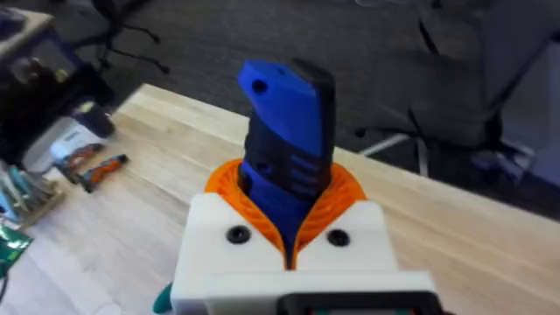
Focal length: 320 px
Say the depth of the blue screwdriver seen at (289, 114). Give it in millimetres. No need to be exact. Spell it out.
One hundred fifty-four millimetres
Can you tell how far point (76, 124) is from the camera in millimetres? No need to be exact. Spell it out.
One thousand eighty-six millimetres
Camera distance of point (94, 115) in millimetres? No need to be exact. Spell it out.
Eight hundred seventy-seven millimetres
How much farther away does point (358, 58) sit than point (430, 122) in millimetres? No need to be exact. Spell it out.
One thousand one hundred seventy-nine millimetres
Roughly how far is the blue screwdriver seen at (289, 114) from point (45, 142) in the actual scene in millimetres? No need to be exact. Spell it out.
One thousand two hundred four millimetres
